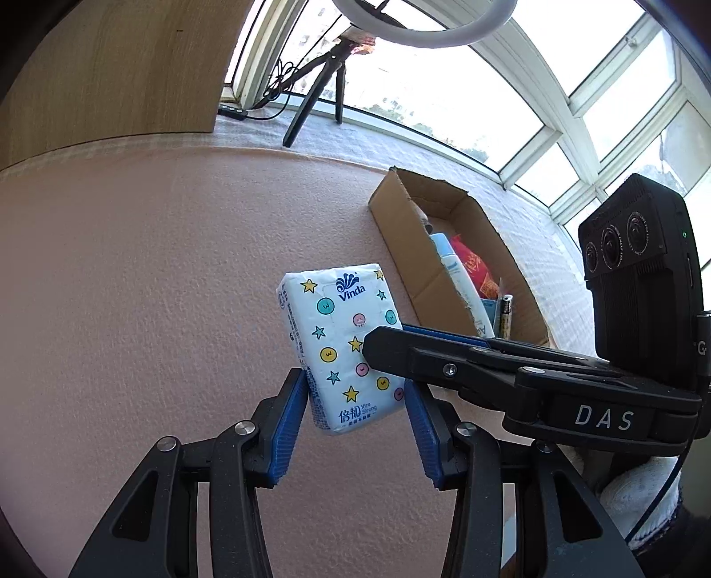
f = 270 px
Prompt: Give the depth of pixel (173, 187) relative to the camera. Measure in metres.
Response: Seen from the camera, pixel (173, 187) lies at a depth of 0.218 m.

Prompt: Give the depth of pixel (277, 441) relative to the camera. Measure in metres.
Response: Seen from the camera, pixel (277, 441) lies at a depth of 0.071 m.

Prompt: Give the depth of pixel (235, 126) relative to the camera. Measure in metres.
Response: Seen from the camera, pixel (235, 126) lies at a depth of 0.316 m.

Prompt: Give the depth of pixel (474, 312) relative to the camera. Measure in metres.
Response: Seen from the camera, pixel (474, 312) lies at a depth of 0.238 m.

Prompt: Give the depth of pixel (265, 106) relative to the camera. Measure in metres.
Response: Seen from the camera, pixel (265, 106) lies at a depth of 0.374 m.

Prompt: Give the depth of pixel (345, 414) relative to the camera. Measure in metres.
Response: Seen from the camera, pixel (345, 414) lies at a depth of 0.103 m.

